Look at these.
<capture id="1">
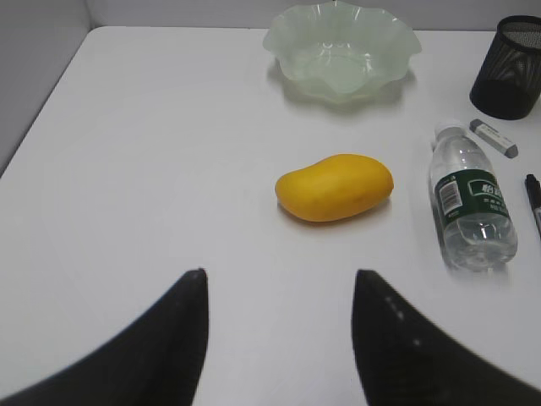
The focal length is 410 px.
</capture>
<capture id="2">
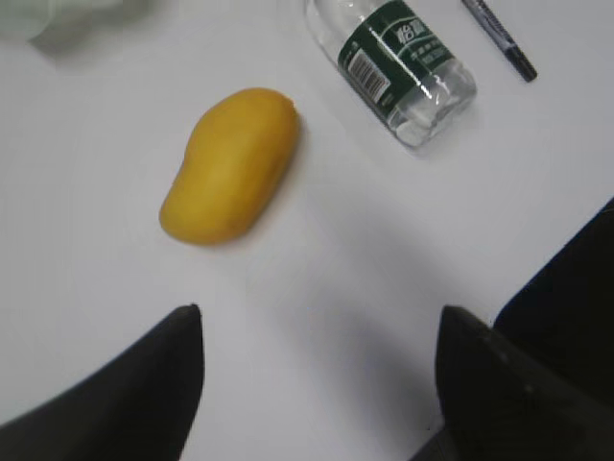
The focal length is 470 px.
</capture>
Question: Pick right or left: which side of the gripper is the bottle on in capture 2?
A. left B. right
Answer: B

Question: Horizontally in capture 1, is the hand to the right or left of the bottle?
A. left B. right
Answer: A

